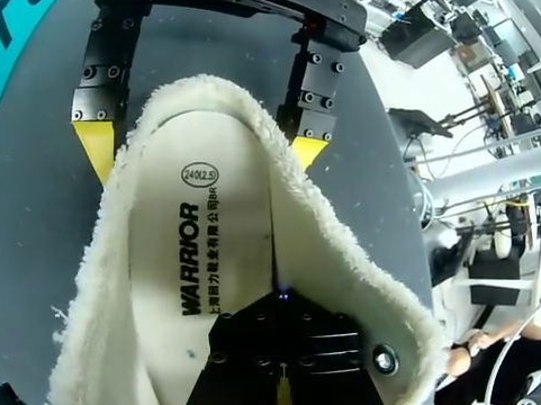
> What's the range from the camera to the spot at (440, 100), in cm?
186.5 cm.
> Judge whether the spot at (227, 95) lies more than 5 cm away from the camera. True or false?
True.
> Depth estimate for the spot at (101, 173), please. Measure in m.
0.080 m.
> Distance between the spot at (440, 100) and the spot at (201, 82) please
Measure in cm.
273.4 cm.
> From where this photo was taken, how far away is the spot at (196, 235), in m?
0.099 m.
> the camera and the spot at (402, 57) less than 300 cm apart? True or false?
True.
